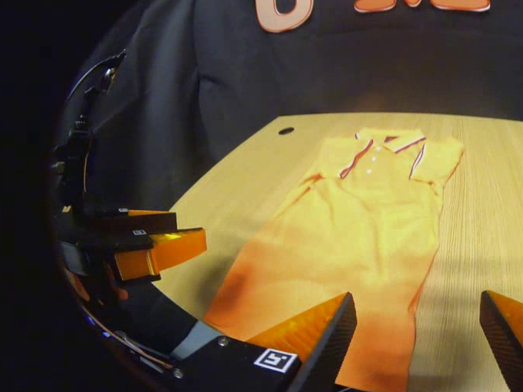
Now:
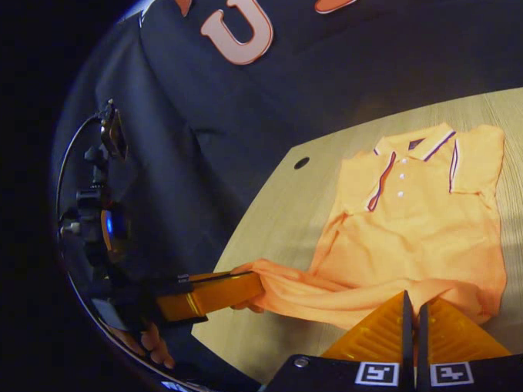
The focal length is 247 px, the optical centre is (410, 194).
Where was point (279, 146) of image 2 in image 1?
[270, 112]
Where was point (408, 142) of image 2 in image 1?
[385, 136]
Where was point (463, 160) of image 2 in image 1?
[426, 158]
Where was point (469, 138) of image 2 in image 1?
[435, 144]
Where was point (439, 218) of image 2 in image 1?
[395, 194]
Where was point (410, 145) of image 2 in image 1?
[387, 138]
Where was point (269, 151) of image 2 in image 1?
[259, 113]
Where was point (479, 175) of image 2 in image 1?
[435, 171]
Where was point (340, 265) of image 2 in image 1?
[304, 212]
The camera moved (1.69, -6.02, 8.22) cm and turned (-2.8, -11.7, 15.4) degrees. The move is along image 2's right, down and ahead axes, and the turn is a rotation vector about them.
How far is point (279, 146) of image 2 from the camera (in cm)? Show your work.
Same point in image 1: (270, 112)
Lens distortion: too large to triangulate
Estimated depth ≈ 75.9 cm
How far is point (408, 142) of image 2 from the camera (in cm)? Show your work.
Same point in image 1: (385, 136)
Lens distortion: too large to triangulate
Estimated depth ≈ 50.9 cm
